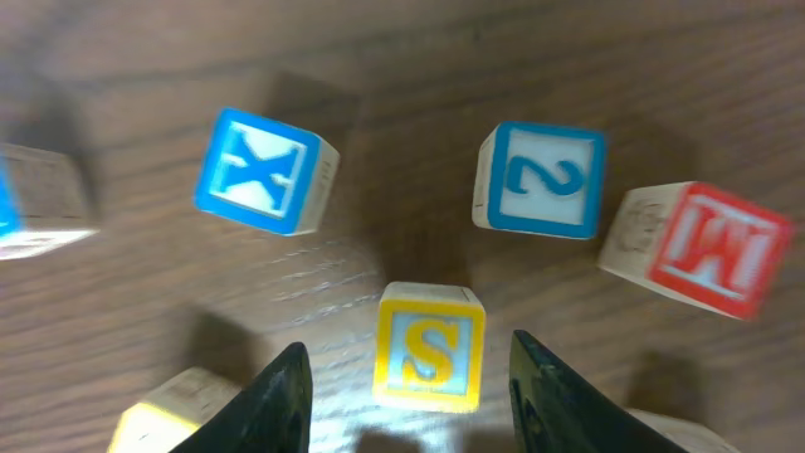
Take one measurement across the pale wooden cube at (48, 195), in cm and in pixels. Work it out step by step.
True span ~ 3.5 cm
Edge pixels: (48, 151), (48, 251)
Apparent span = 251 - 151 = 100 px
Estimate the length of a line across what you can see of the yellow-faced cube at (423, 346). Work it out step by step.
True span ~ 2.8 cm
Edge pixels: (377, 343), (482, 351)
Apparent span = sqrt((482 - 377)**2 + (351 - 343)**2) = 105 px
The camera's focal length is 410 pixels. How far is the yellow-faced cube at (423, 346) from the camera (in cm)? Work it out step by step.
Depth = focal length * true span / apparent span = 410 * 2.8 / 105 = 10.9 cm
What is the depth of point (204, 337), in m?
0.148
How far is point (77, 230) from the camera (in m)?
0.141
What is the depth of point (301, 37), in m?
0.146
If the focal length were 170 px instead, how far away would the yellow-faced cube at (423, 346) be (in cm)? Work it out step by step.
Depth = focal length * true span / apparent span = 170 * 2.8 / 105 = 4.5 cm
